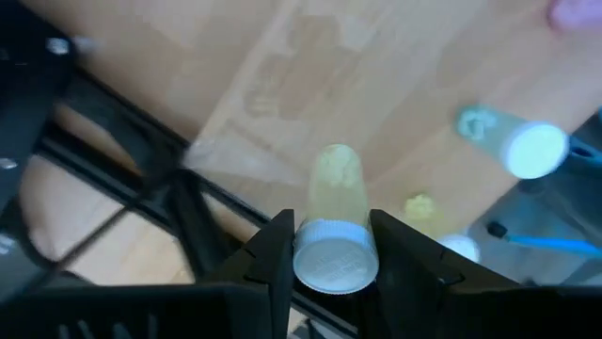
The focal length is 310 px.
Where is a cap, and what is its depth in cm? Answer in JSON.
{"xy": [533, 153], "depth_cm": 13.9}
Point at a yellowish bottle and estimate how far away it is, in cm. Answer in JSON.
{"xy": [335, 260], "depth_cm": 9.1}
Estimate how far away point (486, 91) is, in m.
0.189
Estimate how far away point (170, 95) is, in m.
0.241
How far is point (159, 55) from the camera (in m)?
0.228
